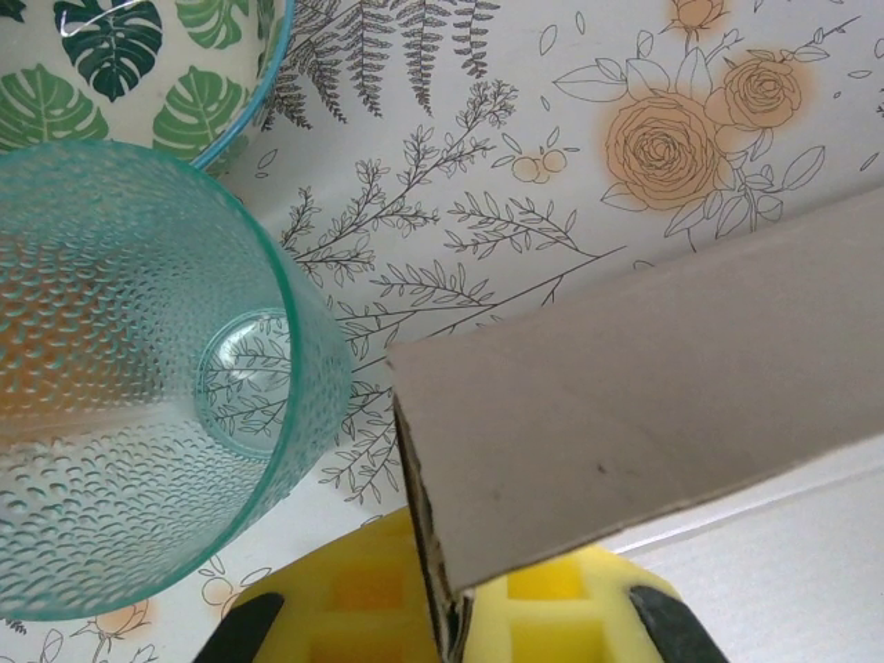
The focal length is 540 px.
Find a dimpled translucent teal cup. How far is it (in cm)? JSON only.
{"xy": [125, 387], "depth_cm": 15.0}
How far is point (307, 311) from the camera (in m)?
0.094
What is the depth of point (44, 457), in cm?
11.9
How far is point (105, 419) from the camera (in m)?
0.142
